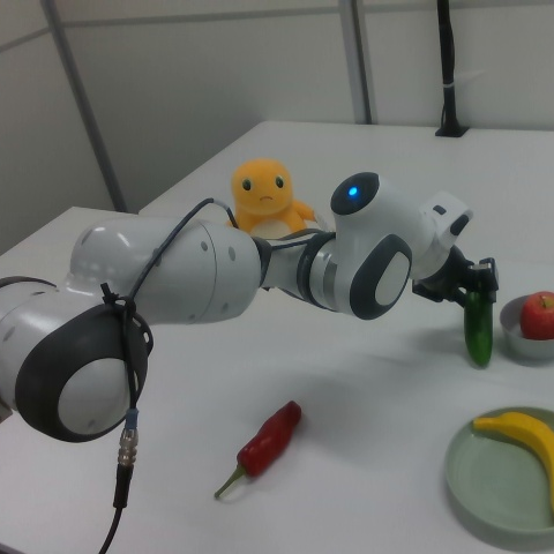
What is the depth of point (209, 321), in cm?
70.9
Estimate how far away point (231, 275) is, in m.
0.687
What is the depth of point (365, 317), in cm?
88.1
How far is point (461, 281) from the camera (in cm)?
103.1
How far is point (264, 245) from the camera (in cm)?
87.5
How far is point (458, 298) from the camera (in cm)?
111.1
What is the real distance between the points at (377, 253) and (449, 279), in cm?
17.9
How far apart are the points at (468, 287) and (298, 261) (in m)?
0.281
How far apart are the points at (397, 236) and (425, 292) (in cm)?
22.5
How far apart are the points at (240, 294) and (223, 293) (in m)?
0.023
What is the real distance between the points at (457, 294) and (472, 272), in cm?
9.8
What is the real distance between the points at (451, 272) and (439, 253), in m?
0.056
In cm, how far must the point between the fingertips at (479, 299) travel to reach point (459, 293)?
3.3
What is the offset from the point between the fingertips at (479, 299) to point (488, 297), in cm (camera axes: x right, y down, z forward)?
0.8, -0.5, -3.6
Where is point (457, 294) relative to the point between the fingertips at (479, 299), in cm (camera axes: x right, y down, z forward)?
-3.7, -0.8, -1.0
